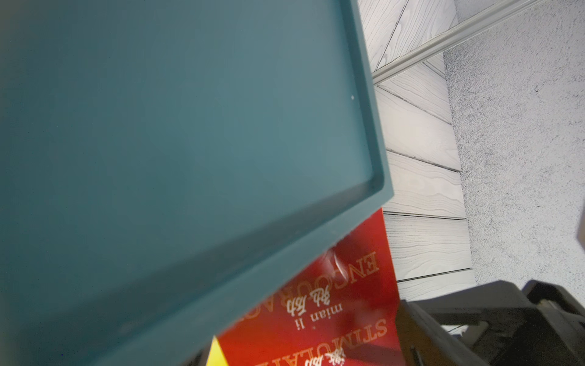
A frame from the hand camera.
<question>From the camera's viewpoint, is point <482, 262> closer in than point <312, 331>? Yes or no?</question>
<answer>No.</answer>
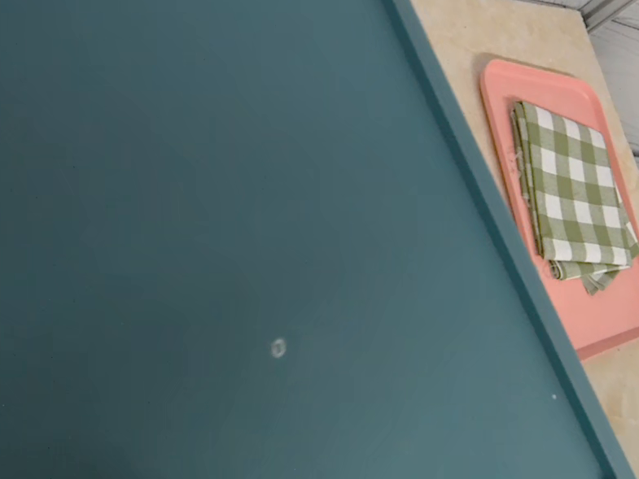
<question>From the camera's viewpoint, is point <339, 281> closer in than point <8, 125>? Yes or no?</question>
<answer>No.</answer>
